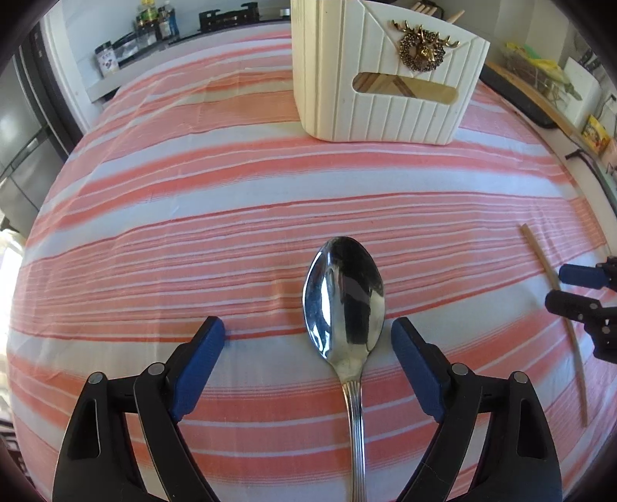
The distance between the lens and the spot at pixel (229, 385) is 4.0 inches.
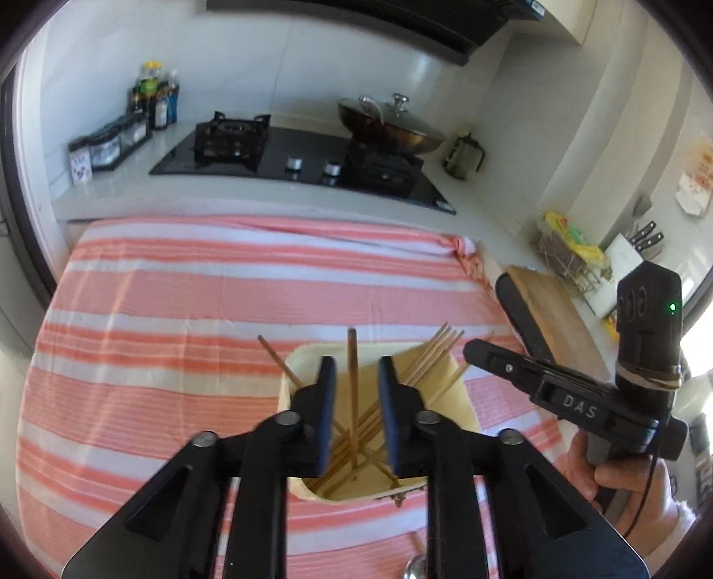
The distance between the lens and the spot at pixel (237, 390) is 11.2 inches.
